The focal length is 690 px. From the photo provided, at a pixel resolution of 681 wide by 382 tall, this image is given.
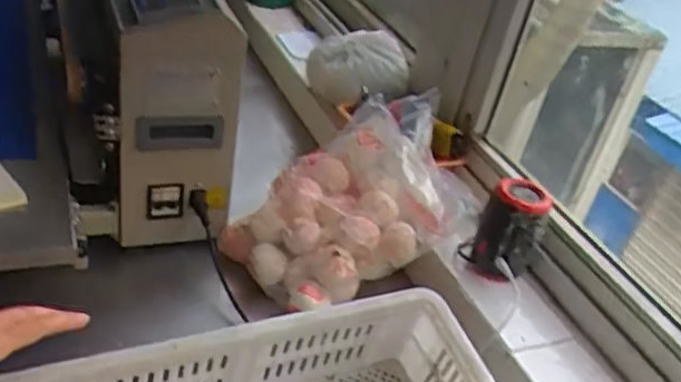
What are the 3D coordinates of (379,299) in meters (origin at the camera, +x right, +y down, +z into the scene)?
(0.040, 0.111, 0.703)

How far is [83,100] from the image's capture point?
0.679 m

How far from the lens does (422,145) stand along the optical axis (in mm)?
731

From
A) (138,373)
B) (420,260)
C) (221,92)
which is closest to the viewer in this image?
(138,373)

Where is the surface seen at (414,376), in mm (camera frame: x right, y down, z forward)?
(81, 204, 752)

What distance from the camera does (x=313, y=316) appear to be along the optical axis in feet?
2.175

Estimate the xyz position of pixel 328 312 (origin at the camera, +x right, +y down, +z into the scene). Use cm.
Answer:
(-1.2, 11.9, 67.3)

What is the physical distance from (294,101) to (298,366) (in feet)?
0.944

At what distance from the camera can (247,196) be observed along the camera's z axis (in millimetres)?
992

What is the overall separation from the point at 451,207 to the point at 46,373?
1.526ft

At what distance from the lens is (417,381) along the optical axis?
2.457 feet

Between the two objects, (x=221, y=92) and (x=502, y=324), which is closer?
(x=221, y=92)

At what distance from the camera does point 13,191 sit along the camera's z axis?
2.160ft

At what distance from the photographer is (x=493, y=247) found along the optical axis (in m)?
0.830

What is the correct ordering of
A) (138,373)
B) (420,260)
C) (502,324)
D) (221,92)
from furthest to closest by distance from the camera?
(420,260) → (502,324) → (221,92) → (138,373)

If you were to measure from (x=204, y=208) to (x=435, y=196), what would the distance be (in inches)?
10.52

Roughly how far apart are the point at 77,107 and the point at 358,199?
12.57 inches

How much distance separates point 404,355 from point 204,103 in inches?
13.70

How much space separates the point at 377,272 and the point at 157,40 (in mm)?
411

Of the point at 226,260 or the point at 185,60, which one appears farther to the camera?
the point at 226,260

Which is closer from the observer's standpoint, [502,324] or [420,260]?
[502,324]

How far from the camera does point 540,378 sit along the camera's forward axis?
74.2cm

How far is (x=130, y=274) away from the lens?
802 millimetres
